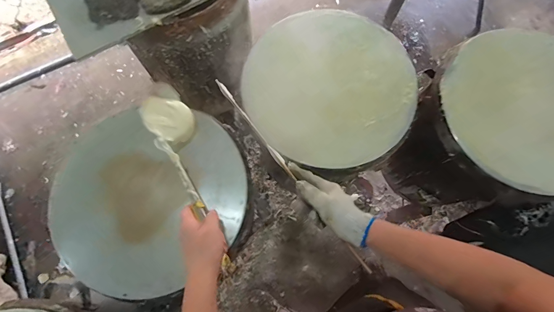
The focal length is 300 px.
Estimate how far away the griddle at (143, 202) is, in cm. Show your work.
Opposite edges: (48, 204), (247, 204)
Real size ≈ 42.5 cm
Apparent size = 247 - 48 = 199 px
Depth = focal length × real size / apparent size = 300 × 42.5 / 199 = 64.1 cm
